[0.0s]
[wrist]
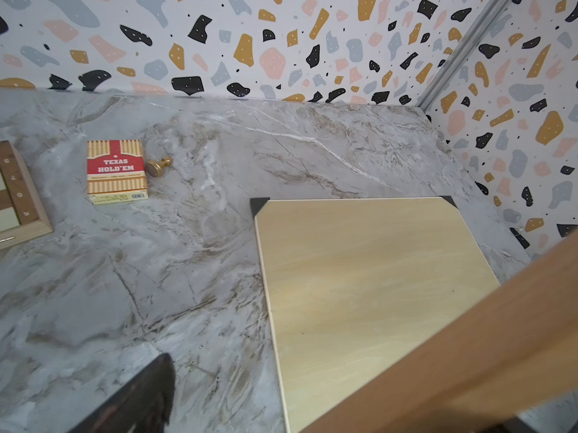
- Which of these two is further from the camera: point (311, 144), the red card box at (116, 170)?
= point (311, 144)
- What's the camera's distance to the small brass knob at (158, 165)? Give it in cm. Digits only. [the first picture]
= 37.0
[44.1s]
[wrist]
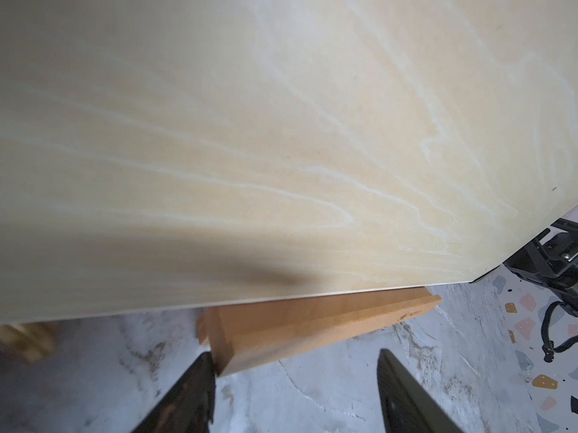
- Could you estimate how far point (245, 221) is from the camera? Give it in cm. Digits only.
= 7.2
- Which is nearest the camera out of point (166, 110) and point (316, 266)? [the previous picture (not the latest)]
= point (316, 266)
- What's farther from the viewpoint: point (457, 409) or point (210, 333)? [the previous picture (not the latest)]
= point (210, 333)
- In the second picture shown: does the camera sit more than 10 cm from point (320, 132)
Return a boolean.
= false
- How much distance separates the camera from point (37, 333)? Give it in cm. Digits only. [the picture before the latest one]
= 25.5
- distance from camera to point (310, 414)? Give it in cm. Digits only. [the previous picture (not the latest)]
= 27.3
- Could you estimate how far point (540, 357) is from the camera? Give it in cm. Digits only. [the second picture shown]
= 48.6
